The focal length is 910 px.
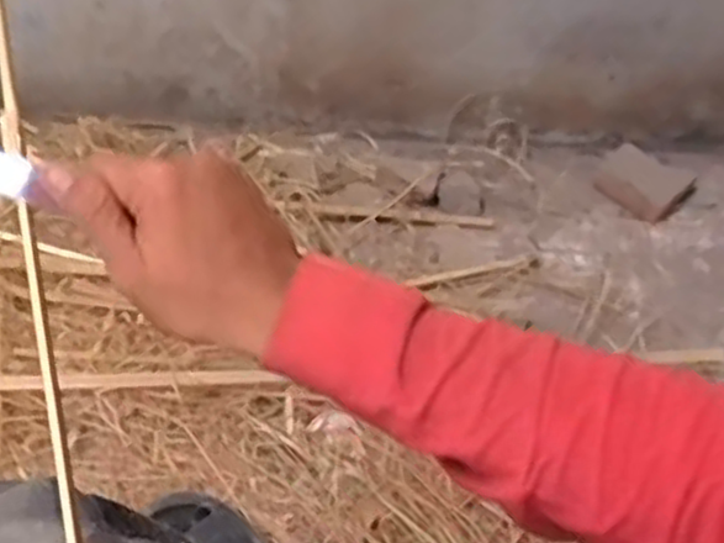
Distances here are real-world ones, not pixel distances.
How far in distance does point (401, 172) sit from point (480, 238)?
131 millimetres

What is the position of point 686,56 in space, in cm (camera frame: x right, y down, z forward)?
(39.5, -26.2, 116.2)

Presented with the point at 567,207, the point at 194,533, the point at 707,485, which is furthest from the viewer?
the point at 567,207

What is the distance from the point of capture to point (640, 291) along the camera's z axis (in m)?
1.127

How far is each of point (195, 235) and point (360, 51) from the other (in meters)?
0.780

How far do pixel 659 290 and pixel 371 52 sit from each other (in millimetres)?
458

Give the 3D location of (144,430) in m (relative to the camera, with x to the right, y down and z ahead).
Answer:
(-0.232, 0.169, 0.944)

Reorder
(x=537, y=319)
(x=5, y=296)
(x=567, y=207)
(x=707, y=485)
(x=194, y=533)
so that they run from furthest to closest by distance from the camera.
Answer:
(x=567, y=207)
(x=537, y=319)
(x=5, y=296)
(x=194, y=533)
(x=707, y=485)

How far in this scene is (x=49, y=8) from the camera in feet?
3.641

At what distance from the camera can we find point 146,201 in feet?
1.392

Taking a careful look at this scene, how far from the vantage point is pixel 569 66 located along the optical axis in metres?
1.162

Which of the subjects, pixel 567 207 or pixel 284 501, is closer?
pixel 284 501

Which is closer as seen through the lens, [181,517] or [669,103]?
[181,517]

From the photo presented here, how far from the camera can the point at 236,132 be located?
1220 millimetres

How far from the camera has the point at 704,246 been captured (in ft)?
3.884

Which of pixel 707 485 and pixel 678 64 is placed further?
pixel 678 64

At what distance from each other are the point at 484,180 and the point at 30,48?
61.0 centimetres

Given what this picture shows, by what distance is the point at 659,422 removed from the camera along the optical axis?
41.3 cm

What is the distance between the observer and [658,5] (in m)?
1.098

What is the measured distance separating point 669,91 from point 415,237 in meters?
0.379

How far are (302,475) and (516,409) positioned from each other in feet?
1.775

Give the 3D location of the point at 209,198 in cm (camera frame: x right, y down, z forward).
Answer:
(-7.3, -3.5, 43.1)

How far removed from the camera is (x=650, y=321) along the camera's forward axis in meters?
1.108
